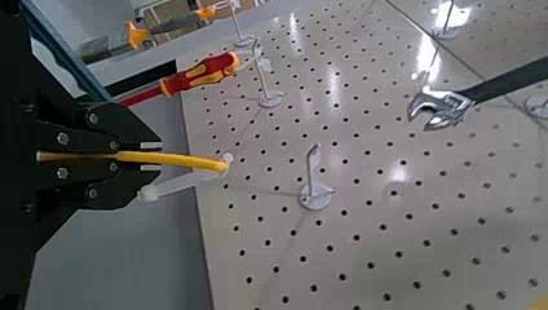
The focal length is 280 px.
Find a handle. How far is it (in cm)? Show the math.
Position in the image: (217, 67)
Edges: (160, 85), (238, 62)
Apparent size = sqrt((238 - 160)^2 + (85 - 62)^2) = 81 px
True size: about 9.7 cm
Depth = focal length * true size / apparent size = 280 * 9.7 / 81 = 33.5 cm
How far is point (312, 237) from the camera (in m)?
0.29
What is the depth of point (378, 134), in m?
0.34
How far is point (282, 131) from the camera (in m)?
0.38
